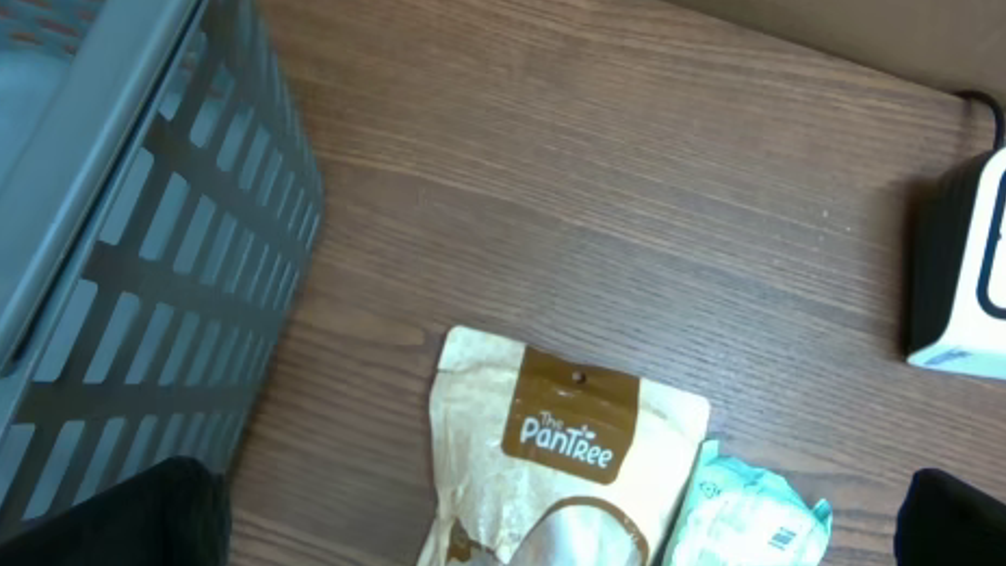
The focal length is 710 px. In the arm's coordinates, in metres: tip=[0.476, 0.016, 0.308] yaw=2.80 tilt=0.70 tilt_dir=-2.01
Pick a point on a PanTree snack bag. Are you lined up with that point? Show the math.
PanTree snack bag: pixel (566, 436)
Spot straight below the gripper: (507, 445)
Gap right in the image: about 0.031 m
Gap up in the image: about 0.005 m
Image right, in the arm's axes = (cos(yaw), sin(yaw)) = (cos(2.80), sin(2.80)) = (-0.942, 0.335)
Image up, in the arm's axes = (-sin(yaw), cos(yaw)) = (-0.335, -0.942)
Move = gap right * image right + gap up * image up = 0.031 * (-0.942, 0.335) + 0.005 * (-0.335, -0.942) = (-0.031, 0.006) m
New position = tip + move = (0.476, 0.016) + (-0.031, 0.006) = (0.445, 0.022) m
Length of the move = sqrt((-0.031)^2 + 0.006^2) = 0.032 m
Lined up (within 0.02 m)? 0.032 >= 0.02, so no
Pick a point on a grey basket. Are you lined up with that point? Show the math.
Grey basket: pixel (94, 187)
Spot straight below the gripper: (507, 445)
Gap right in the image: about -0.094 m
Gap up in the image: about 0.059 m
Image right, in the arm's axes = (cos(yaw), sin(yaw)) = (cos(2.80), sin(2.80)) = (-0.942, 0.335)
Image up, in the arm's axes = (-sin(yaw), cos(yaw)) = (-0.335, -0.942)
Move = gap right * image right + gap up * image up = -0.094 * (-0.942, 0.335) + 0.059 * (-0.335, -0.942) = (0.069, -0.087) m
New position = tip + move = (0.476, 0.016) + (0.069, -0.087) = (0.545, -0.071) m
Length of the move = sqrt(0.069^2 + (-0.087)^2) = 0.111 m
Lined up (within 0.02 m)? 0.111 >= 0.02, so no
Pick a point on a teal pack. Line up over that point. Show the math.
Teal pack: pixel (751, 538)
Spot straight below the gripper: (507, 445)
Gap right in the image: about 0.130 m
Gap up in the image: about -0.047 m
Image right, in the arm's axes = (cos(yaw), sin(yaw)) = (cos(2.80), sin(2.80)) = (-0.942, 0.335)
Image up, in the arm's axes = (-sin(yaw), cos(yaw)) = (-0.335, -0.942)
Move = gap right * image right + gap up * image up = 0.130 * (-0.942, 0.335) + (-0.047) * (-0.335, -0.942) = (-0.107, 0.088) m
New position = tip + move = (0.476, 0.016) + (-0.107, 0.088) = (0.369, 0.104) m
Length of the move = sqrt((-0.107)^2 + 0.088^2) = 0.139 m
Lined up to begin with (within 0.02 m)? 0.139 >= 0.02, so no
